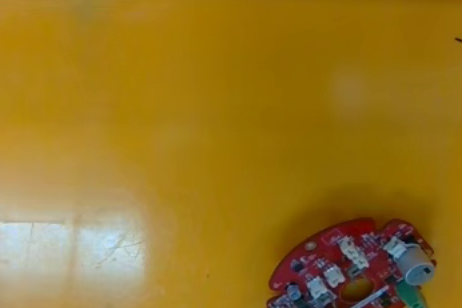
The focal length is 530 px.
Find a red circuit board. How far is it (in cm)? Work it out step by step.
Pixel: (350, 276)
Endpoints: (269, 289), (434, 260)
Apparent span = √((434 - 269)² + (289 - 260)²) = 168 px
Actual span ≈ 8.9 cm
Distance = focal length × actual span / apparent span = 530 × 8.9 / 168 = 28.1 cm
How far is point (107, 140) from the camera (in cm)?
25.7
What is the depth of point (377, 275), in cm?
28.1
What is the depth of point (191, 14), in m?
0.237
